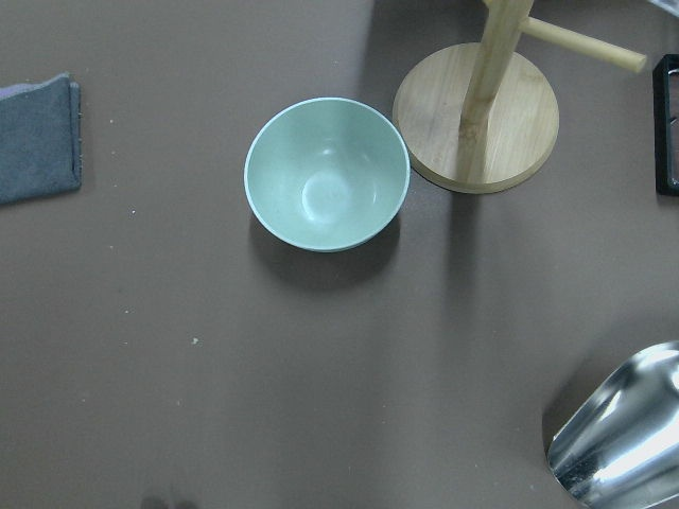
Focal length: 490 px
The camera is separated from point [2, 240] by 18.0 inches.
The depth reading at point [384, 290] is 16.6 inches.
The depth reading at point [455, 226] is 17.0 inches.
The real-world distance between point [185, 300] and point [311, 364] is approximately 4.9 inches.
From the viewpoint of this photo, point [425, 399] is 15.6 inches away.
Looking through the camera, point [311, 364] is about 16.1 inches away.
